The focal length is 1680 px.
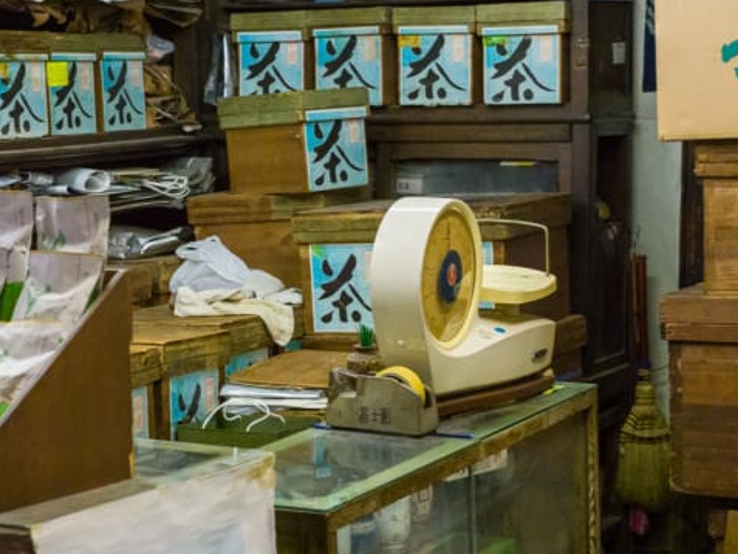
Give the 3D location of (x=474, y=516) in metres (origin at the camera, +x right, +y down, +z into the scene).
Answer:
(0.22, 0.50, 3.51)

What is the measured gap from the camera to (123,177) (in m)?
6.12

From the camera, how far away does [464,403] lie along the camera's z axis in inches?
141

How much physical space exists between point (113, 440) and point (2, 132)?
10.8 feet

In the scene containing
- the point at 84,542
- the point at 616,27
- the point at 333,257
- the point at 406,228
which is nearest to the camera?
the point at 84,542

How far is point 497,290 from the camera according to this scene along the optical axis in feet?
13.0

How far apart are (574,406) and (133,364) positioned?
131 centimetres

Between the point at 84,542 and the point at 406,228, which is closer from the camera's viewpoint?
the point at 84,542

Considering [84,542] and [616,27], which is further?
[616,27]

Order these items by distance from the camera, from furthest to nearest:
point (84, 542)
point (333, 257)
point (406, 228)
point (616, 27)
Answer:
1. point (616, 27)
2. point (333, 257)
3. point (406, 228)
4. point (84, 542)

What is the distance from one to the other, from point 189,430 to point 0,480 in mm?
1756

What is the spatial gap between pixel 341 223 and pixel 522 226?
1.89 ft

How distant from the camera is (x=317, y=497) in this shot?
9.65 ft

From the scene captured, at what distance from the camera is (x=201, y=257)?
5.53 metres

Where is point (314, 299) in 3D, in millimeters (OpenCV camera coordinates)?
(-173, 72, 5347)

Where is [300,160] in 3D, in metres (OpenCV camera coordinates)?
(-0.24, -0.40, 5.81)

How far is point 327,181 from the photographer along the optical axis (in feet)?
19.3

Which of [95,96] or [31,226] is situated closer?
[31,226]

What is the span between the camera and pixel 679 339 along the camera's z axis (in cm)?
409

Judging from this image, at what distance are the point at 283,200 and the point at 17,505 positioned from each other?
3465 millimetres

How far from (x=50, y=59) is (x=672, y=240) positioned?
2536mm

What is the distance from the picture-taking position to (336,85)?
6.41m

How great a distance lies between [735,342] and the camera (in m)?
4.05
